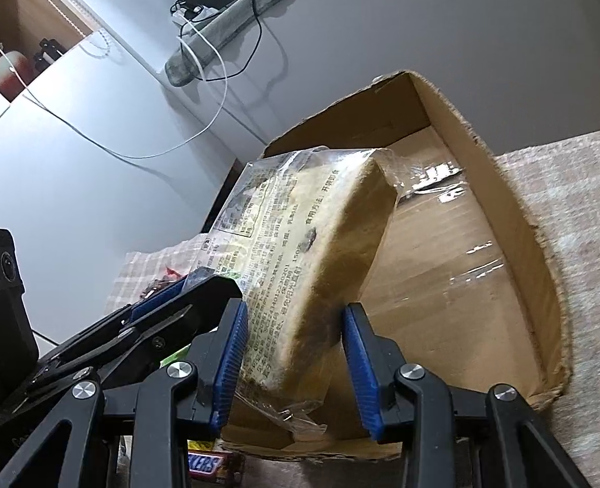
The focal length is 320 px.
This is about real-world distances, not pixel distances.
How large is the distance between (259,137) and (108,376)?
0.731 metres

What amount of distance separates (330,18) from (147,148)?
1.509 feet

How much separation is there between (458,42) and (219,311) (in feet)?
1.881

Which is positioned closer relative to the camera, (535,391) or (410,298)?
(535,391)

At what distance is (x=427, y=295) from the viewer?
0.181m

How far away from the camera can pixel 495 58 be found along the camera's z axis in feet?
1.388

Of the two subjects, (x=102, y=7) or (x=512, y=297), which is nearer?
(x=512, y=297)

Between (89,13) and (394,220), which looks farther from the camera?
(89,13)

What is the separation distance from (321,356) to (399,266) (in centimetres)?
11.1

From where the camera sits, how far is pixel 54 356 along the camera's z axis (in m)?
0.129

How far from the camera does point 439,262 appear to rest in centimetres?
18.9

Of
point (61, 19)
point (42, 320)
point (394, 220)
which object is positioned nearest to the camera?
point (394, 220)

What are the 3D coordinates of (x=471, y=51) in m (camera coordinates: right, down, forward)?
(0.308, -0.334, 0.432)

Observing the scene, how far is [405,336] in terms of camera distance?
6.86 inches

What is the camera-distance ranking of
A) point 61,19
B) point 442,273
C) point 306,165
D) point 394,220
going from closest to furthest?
point 306,165 → point 442,273 → point 394,220 → point 61,19

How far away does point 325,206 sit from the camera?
0.123 metres

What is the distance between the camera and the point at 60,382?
8.7cm

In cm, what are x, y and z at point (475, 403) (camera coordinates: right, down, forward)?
(4.8, 4.4, 7.1)

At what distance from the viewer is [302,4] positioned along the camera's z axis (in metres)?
0.449

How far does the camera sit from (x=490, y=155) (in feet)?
0.442

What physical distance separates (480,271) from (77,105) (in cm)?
70.0

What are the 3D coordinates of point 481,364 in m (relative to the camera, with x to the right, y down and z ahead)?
(0.093, 0.062, 0.137)

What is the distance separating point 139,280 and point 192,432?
1.472 ft
